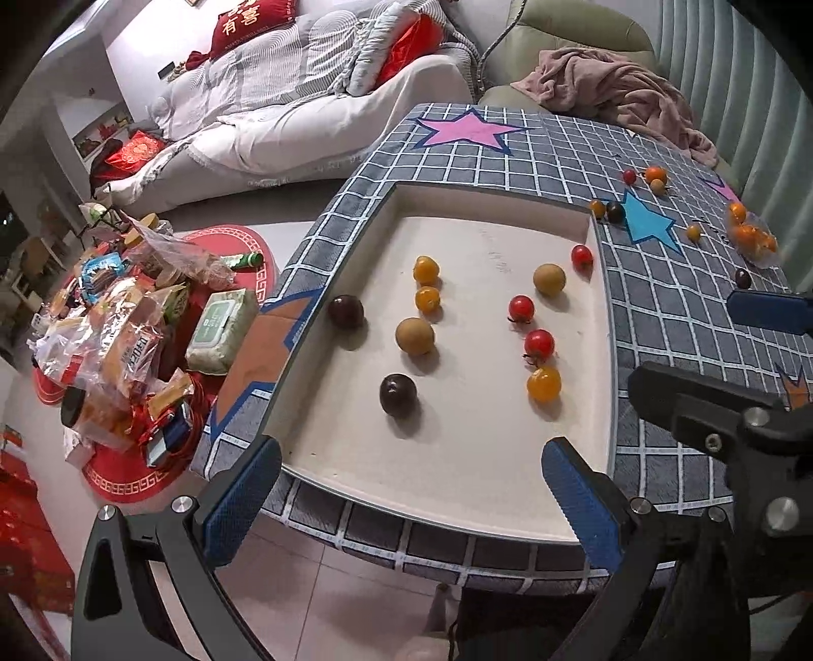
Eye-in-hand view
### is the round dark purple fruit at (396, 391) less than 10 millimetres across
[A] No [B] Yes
A

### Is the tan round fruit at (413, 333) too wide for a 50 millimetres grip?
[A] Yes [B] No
B

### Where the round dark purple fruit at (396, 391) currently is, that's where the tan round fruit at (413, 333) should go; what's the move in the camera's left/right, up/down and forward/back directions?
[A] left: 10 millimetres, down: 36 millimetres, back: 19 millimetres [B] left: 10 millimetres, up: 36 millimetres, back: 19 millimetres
A

